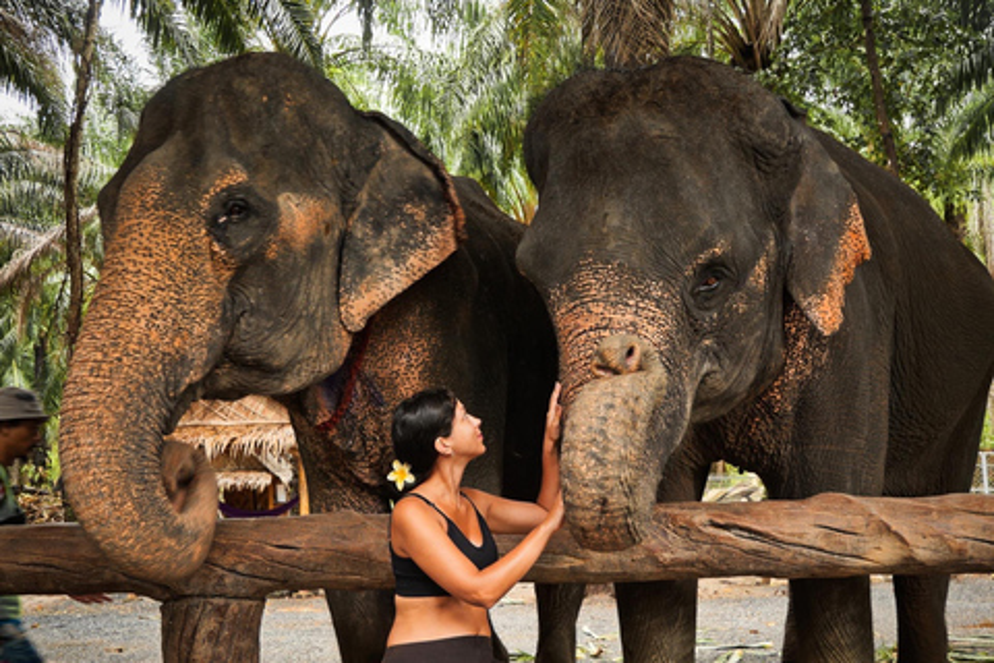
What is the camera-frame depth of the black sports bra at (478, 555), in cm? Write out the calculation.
Edge pixels: (389, 547), (497, 547)
Physical size across the view ≈ 26.8 cm
Size in the image = 497 - 389 = 108 px
Focal length ≈ 1250 px
Depth = focal length · physical size / size in the image = 1250 · 26.8 / 108 = 310.2 cm
